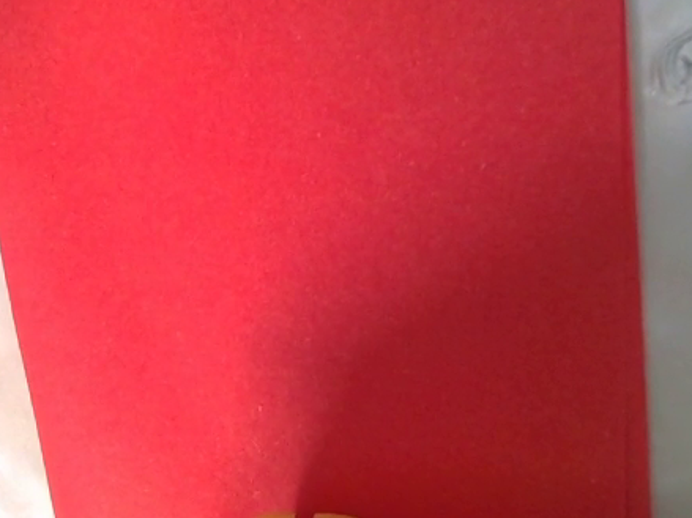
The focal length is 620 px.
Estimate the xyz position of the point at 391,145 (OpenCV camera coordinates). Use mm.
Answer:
(5, -13, 73)

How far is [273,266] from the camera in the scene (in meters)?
0.082

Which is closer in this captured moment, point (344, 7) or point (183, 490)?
point (344, 7)

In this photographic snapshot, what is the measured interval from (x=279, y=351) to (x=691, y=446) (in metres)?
0.049

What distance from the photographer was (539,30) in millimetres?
65

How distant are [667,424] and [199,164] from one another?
0.213 ft

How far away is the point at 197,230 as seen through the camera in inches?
3.41

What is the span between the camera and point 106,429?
101 millimetres

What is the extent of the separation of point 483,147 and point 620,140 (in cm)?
1.3

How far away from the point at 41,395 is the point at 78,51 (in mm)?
60

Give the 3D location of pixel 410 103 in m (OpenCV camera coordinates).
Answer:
(0.007, -0.017, 0.071)

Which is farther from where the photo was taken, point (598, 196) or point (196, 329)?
point (196, 329)

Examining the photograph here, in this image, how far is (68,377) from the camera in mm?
103

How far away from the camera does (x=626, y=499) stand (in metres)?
0.068

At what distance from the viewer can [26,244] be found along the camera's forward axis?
0.102 meters

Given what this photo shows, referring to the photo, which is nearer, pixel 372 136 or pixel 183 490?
pixel 372 136

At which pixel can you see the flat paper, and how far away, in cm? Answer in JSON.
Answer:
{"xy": [308, 208], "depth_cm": 7.9}

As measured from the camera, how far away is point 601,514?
69mm
